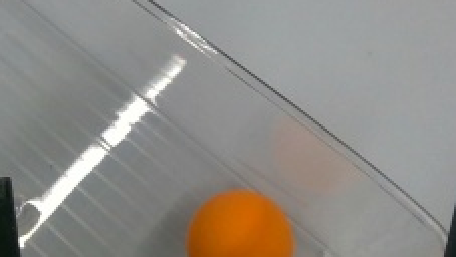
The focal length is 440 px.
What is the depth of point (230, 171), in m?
0.195
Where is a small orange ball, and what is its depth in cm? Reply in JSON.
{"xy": [238, 235], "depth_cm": 14.9}
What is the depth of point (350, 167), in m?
0.196
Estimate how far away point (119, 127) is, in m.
0.199
